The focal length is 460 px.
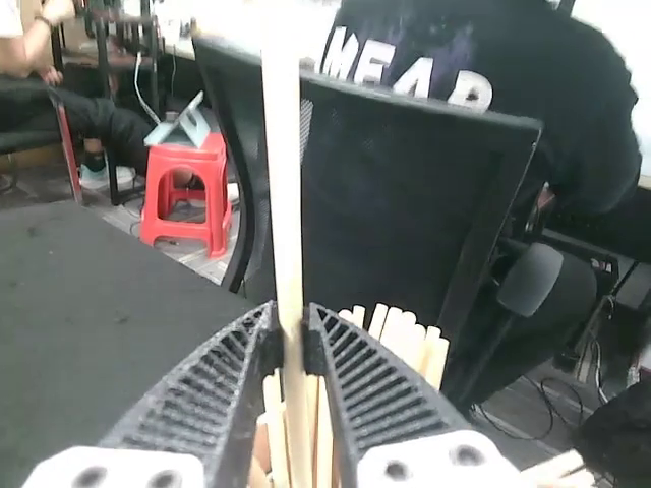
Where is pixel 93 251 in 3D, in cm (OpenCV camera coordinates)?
(-24.0, 1.6, 49.2)

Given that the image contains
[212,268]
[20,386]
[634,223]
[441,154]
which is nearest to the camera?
[20,386]

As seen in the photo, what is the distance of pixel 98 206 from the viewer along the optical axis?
6.799 feet

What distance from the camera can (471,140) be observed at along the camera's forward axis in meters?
0.47

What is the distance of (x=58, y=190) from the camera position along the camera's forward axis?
81.91 inches

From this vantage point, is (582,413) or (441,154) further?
(582,413)

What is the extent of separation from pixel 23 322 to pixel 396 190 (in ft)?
1.28

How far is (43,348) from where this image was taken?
376mm

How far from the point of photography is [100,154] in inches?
81.81

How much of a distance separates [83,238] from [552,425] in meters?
1.31

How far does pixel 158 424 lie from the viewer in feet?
0.28

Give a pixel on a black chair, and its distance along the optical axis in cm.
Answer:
(427, 203), 53.1 cm

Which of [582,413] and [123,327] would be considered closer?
[123,327]

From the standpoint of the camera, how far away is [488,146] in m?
0.46

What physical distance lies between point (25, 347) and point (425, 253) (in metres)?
0.42

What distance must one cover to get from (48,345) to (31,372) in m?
0.03

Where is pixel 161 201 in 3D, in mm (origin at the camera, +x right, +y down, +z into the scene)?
(-628, -138, 1834)

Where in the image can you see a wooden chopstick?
(282, 183)

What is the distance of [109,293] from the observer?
1.451ft
